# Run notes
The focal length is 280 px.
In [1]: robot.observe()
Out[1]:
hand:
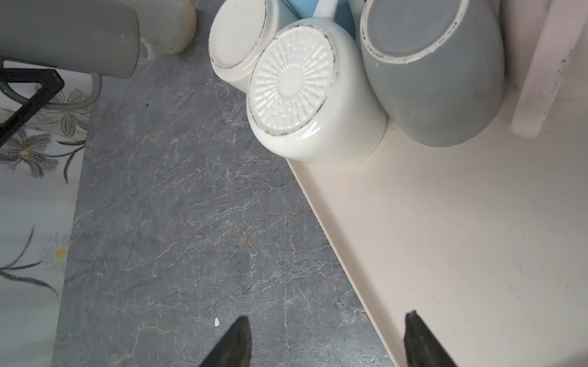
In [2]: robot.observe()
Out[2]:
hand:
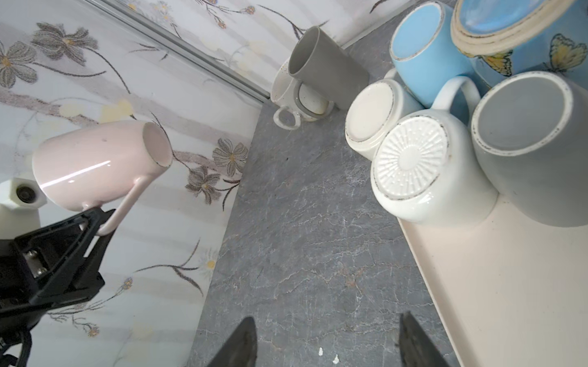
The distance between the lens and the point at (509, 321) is 20.2 centimeters.
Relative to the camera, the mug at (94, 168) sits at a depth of 29.8 centimeters.
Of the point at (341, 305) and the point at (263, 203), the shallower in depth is the point at (341, 305).
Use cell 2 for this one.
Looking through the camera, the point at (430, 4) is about 23.6 centimeters away.
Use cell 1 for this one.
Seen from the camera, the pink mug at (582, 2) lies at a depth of 9.6 centimeters.
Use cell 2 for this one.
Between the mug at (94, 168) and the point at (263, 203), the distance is 37.1 centimeters.
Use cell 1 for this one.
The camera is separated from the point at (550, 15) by 10.6 centimeters.
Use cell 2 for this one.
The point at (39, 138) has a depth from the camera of 63.5 centimeters.
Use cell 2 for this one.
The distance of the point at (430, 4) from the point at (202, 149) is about 68.2 centimeters.
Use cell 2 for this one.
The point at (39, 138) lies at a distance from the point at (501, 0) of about 81.2 centimeters.
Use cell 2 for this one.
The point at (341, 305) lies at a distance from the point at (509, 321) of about 19.3 centimeters.
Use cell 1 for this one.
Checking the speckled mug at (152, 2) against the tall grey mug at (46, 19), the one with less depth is the tall grey mug.
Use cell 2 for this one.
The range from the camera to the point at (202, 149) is 80.2 centimeters.
